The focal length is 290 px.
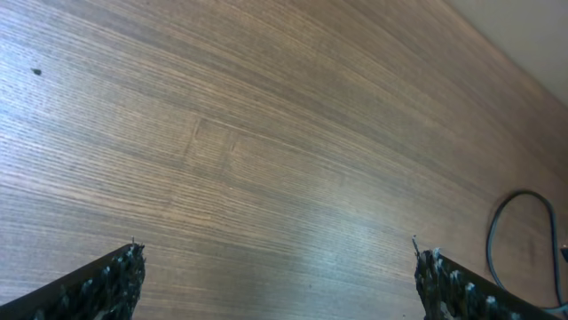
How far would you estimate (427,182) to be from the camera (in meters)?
0.388

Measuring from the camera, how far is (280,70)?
0.295m

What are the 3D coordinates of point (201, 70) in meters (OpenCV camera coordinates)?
(-0.076, -0.082, 0.262)

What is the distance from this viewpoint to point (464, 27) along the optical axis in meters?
0.421

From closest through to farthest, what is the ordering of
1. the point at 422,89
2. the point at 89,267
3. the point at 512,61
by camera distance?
the point at 89,267 → the point at 422,89 → the point at 512,61

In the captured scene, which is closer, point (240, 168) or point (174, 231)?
point (174, 231)

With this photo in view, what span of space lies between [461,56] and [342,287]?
14.44 inches

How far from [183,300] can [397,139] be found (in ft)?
0.979

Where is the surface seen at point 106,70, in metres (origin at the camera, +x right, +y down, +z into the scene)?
(-0.144, -0.073, 0.230)

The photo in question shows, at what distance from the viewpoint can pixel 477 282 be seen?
7.0cm

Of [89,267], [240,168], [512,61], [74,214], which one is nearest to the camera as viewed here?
[89,267]

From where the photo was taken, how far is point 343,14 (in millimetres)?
328

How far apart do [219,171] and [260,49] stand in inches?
5.00

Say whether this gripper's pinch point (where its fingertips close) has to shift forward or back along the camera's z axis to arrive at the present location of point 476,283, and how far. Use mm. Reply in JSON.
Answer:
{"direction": "back", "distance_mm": 26}

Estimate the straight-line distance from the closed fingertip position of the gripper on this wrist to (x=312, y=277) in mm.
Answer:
239

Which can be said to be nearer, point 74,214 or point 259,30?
point 74,214

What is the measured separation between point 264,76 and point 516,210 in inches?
19.01

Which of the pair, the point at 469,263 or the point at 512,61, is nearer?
the point at 469,263

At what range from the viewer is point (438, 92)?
39.7cm

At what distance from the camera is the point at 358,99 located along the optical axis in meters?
0.338

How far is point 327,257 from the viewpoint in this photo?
1.053 feet

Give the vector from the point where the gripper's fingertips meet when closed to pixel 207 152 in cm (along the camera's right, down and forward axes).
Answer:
(-7.0, -4.1, 16.9)

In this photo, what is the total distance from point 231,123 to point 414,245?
287 mm

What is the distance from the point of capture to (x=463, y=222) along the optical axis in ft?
1.383

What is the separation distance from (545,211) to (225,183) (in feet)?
1.943

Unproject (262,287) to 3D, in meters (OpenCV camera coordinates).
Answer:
(-0.023, 0.127, 0.288)

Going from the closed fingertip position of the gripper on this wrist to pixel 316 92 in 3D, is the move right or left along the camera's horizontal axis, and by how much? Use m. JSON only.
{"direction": "right", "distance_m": 0.035}
